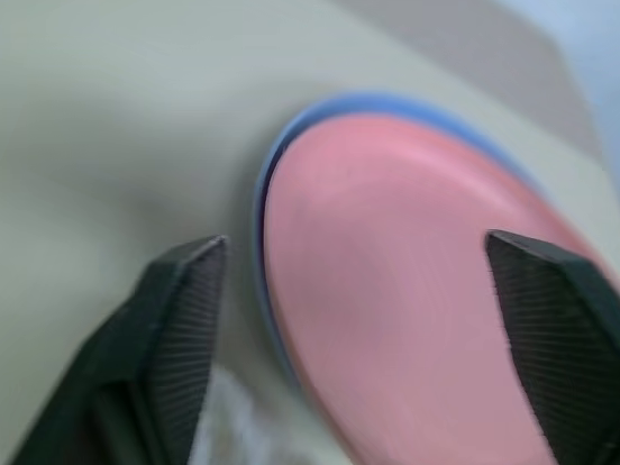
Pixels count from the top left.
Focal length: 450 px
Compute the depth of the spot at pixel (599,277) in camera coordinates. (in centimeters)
7.2 centimeters.
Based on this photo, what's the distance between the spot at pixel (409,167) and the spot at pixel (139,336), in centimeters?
20.5 centimeters.
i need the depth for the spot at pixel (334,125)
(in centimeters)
21.3 centimeters.
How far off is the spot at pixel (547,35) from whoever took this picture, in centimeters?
53.2 centimeters.
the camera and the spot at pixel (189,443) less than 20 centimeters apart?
Yes.
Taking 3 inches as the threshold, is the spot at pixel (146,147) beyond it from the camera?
Yes.
